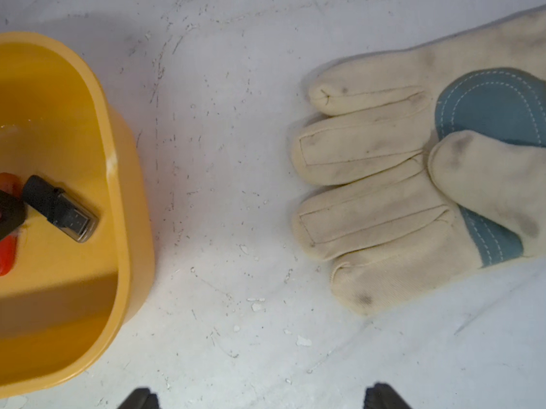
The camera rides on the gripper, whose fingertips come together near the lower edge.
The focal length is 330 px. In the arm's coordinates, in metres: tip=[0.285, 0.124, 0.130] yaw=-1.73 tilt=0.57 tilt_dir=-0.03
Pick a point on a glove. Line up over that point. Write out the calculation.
Glove: pixel (505, 144)
Where the gripper would land: (275, 322)
Offset right in the picture ~ 0.135 m
Offset up in the picture ~ 0.101 m
Picture right, in the arm's axes = (cos(yaw), sin(yaw)) = (cos(-1.73), sin(-1.73)) = (-0.159, -0.987)
Picture up, in the arm's axes = (-sin(yaw), cos(yaw)) = (0.987, -0.159)
Move = offset right * picture right + offset up * picture up = 0.135 * (-0.159, -0.987) + 0.101 * (0.987, -0.159) = (0.078, -0.149) m
New position = tip + move = (0.285, 0.124) + (0.078, -0.149) = (0.363, -0.025) m
Distance to move = sqrt(0.078**2 + (-0.149)**2) = 0.168 m
Lined up to begin with (within 0.02 m)? 0.168 >= 0.02, so no
